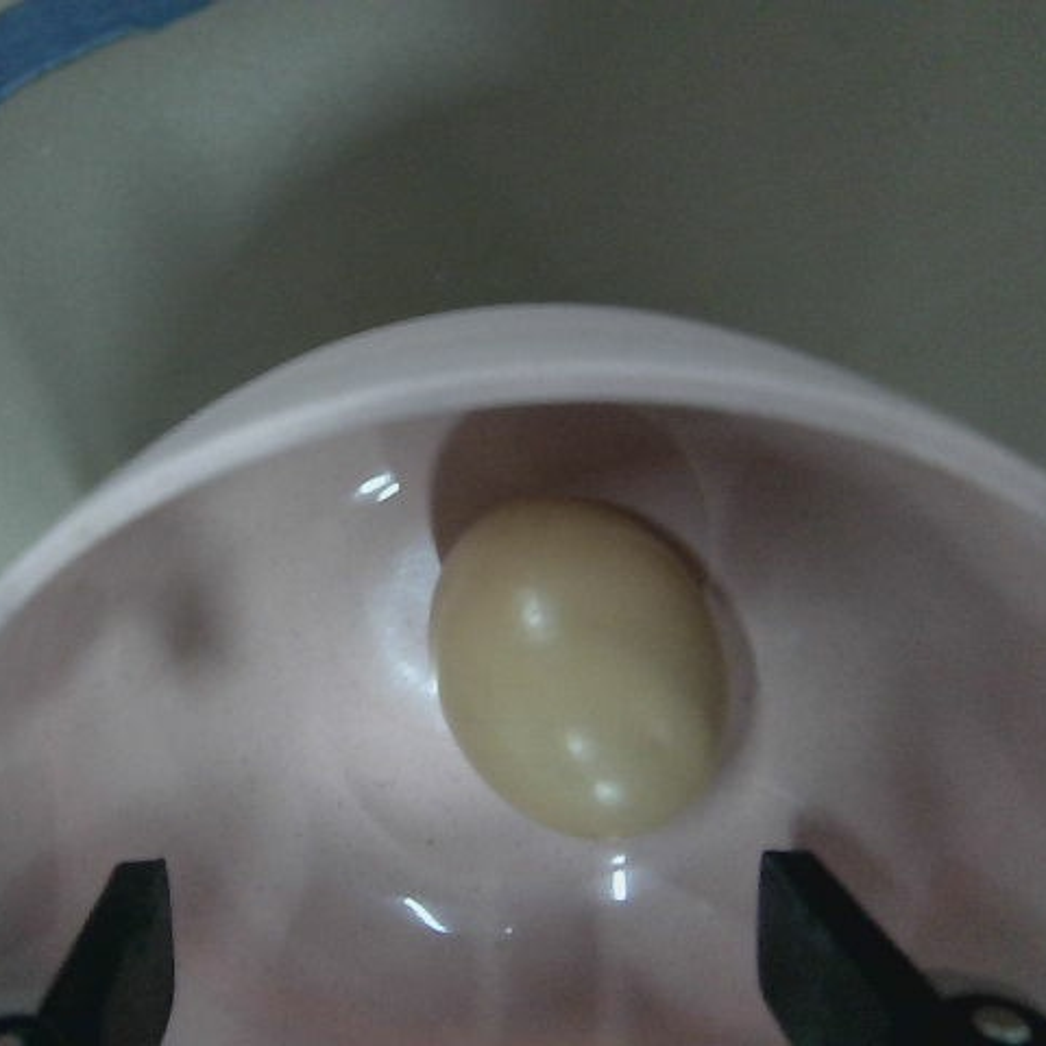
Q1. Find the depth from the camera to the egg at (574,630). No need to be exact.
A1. about 6in

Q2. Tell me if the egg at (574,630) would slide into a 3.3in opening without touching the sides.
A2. yep

